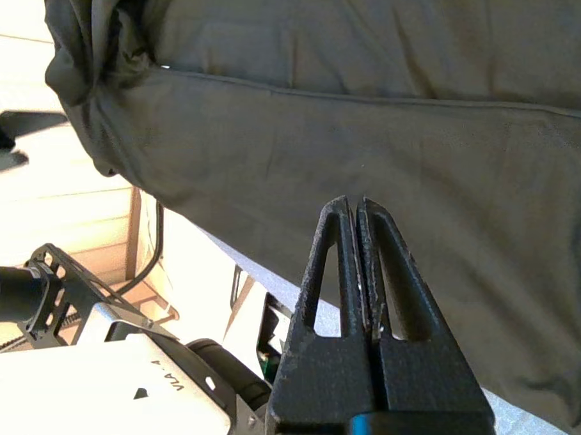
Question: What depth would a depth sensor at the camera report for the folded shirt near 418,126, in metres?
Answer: 0.241

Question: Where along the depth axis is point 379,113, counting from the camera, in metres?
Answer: 0.255

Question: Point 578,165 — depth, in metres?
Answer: 0.191

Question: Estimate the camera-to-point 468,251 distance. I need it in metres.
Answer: 0.233

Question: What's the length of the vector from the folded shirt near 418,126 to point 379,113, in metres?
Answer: 0.028

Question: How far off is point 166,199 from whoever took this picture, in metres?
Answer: 0.464

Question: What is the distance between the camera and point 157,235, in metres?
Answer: 1.443

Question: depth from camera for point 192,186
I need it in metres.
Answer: 0.418

